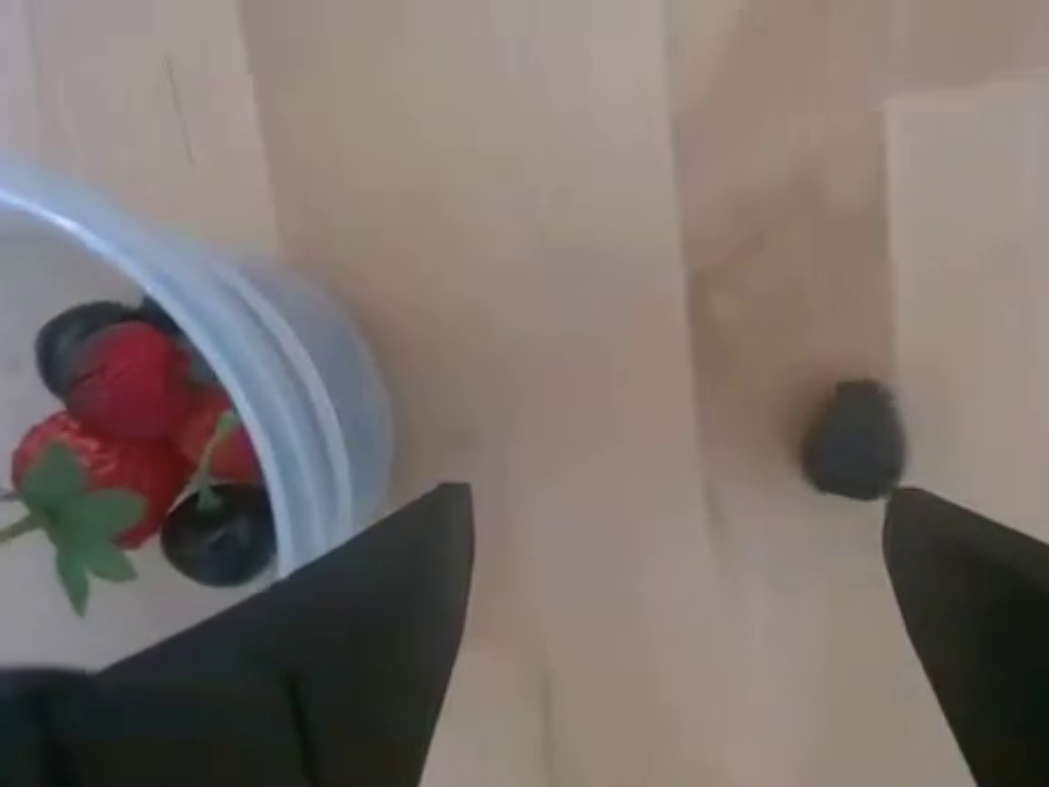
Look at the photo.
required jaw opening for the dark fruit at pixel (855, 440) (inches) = 0.9
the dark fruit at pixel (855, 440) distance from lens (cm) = 17.5
